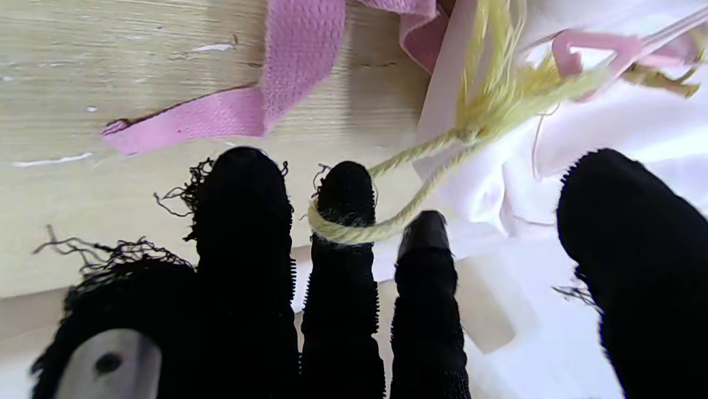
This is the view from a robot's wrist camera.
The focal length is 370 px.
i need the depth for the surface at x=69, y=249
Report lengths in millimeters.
Roughly 285 millimeters.
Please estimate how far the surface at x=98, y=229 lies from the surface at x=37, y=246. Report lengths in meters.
Roughly 0.048 meters.
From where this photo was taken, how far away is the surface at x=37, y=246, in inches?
Roughly 10.4 inches.
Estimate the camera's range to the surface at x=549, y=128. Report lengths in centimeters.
Roughly 24.2 centimeters.
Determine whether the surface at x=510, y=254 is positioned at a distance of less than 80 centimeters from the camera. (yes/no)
Yes.
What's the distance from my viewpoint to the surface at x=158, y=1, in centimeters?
Roughly 13.0 centimeters.
